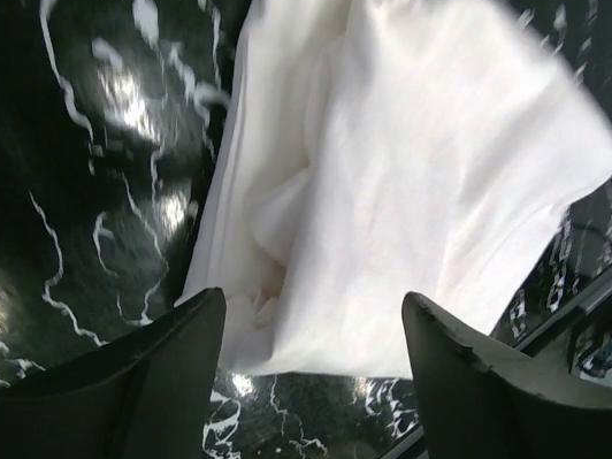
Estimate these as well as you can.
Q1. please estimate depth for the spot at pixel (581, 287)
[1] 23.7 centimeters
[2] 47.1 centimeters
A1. [2] 47.1 centimeters

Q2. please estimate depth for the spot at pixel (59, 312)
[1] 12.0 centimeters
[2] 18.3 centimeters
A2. [2] 18.3 centimeters

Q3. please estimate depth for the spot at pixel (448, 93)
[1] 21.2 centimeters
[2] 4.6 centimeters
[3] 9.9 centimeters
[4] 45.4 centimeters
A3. [1] 21.2 centimeters

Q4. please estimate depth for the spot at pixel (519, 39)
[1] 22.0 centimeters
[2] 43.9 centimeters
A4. [1] 22.0 centimeters

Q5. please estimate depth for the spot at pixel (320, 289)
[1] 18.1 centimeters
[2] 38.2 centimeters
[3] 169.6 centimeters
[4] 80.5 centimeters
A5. [1] 18.1 centimeters

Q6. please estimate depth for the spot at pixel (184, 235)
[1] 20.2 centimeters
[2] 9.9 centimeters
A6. [1] 20.2 centimeters

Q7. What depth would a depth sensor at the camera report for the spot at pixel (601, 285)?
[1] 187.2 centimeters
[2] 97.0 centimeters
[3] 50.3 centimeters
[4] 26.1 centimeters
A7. [3] 50.3 centimeters

